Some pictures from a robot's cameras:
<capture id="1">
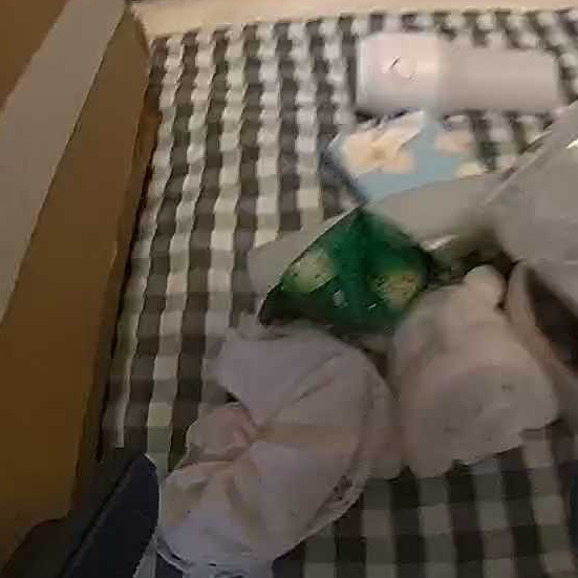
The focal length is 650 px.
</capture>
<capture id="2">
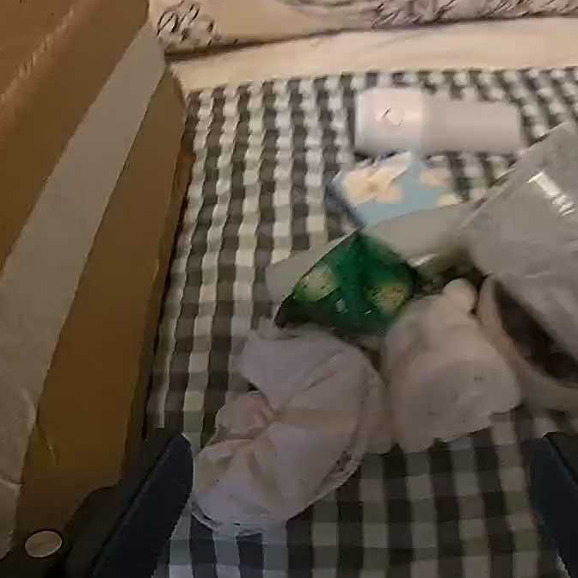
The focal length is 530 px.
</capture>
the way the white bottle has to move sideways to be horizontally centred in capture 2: left.
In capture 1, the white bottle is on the right.
